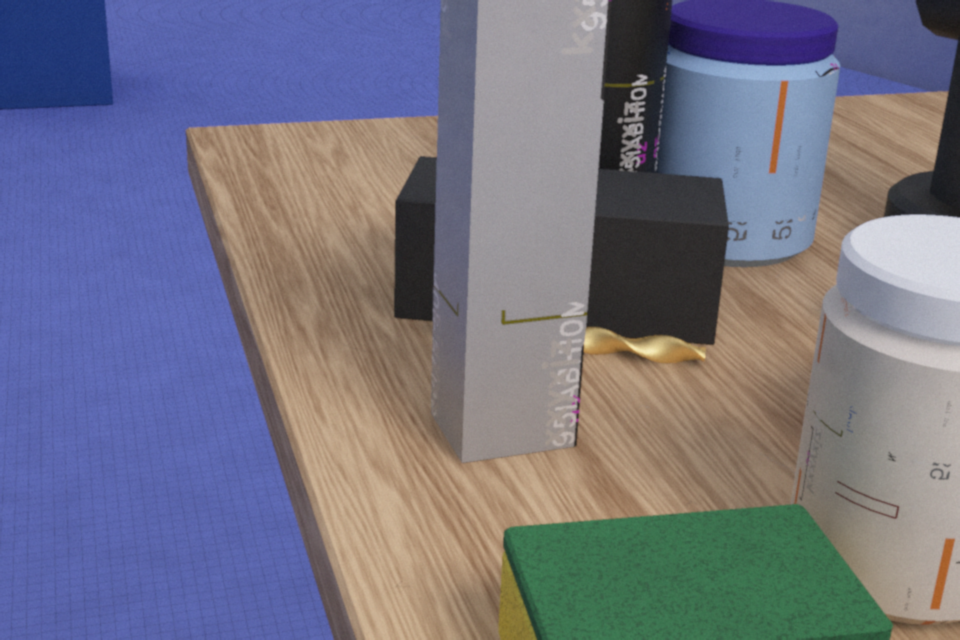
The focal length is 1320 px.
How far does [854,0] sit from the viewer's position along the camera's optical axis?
384.8cm

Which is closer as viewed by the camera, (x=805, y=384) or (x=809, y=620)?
(x=809, y=620)

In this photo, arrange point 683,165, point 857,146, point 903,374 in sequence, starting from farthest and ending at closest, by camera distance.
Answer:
point 857,146 → point 683,165 → point 903,374

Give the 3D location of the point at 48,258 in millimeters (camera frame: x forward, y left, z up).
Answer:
(2373, 779, 111)

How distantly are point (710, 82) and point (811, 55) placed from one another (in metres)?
0.046

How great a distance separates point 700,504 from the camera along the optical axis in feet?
1.406

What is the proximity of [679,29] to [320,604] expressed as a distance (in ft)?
3.411

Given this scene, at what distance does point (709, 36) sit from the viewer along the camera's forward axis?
57.7 cm

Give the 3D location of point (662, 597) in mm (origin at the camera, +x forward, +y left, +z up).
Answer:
(324, -45, -68)

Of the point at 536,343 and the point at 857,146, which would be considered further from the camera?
the point at 857,146

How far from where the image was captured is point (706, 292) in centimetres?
52.9

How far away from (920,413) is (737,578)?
6.5 cm

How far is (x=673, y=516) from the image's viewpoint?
35.7 centimetres

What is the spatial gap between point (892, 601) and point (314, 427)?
204 mm

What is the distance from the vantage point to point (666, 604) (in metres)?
0.321

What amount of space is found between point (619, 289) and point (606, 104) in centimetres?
9.1

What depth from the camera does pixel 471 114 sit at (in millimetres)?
397

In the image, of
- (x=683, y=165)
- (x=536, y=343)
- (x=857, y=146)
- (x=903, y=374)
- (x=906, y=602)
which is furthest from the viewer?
(x=857, y=146)

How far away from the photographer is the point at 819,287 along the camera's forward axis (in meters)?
0.599

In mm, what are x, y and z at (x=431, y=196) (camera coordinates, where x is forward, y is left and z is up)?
(533, 20, 50)

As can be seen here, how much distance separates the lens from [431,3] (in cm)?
457.5

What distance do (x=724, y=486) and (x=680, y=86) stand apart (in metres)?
0.222

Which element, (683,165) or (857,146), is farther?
(857,146)
